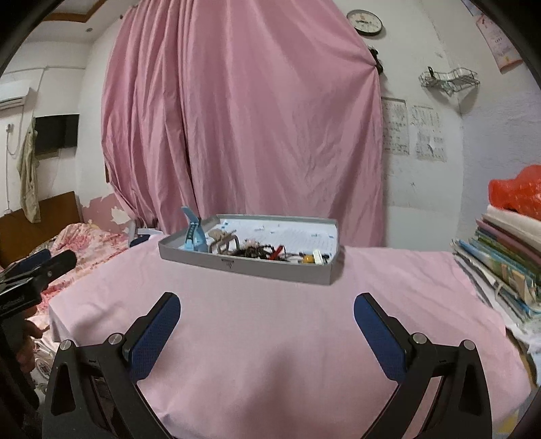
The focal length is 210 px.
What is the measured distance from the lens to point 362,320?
0.310ft

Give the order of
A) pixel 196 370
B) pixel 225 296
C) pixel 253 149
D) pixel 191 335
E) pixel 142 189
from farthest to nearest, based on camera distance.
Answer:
pixel 142 189 → pixel 253 149 → pixel 225 296 → pixel 191 335 → pixel 196 370

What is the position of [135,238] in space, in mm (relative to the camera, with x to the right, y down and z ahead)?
(-829, 22, 1120)

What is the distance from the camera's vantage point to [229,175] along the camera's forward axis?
1.006 meters

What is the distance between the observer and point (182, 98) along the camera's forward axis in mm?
855

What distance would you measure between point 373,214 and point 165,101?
1.159 meters

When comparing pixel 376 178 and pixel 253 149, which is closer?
pixel 376 178

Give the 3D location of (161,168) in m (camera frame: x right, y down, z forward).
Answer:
(-0.516, -0.326, 0.883)

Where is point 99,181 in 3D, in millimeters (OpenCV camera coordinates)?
(-1634, -530, 1489)

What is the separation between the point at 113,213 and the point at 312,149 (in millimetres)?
1750

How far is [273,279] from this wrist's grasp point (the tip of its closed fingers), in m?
0.193

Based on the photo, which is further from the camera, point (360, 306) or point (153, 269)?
point (153, 269)

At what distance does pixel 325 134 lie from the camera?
775mm

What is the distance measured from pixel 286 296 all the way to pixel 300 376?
129mm

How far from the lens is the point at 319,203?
881 mm

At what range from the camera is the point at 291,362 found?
0.170 metres

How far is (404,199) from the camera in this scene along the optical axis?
832 mm

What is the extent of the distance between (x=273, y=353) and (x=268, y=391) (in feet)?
0.151

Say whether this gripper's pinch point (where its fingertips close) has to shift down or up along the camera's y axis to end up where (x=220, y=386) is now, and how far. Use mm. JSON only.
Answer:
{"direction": "down", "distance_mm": 97}

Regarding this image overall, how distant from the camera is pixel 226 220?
23.70 inches

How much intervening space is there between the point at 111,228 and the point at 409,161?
231.9 centimetres

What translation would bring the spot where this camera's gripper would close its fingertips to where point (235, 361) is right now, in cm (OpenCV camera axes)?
(-3.2, 8.5, 4.4)

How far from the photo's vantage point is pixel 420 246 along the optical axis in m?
0.863

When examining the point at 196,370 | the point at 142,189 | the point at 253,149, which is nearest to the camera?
the point at 196,370

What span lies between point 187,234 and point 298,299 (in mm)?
253

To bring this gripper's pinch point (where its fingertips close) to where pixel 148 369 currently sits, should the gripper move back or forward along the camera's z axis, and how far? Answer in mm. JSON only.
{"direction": "back", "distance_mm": 66}

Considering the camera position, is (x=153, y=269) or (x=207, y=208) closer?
(x=153, y=269)
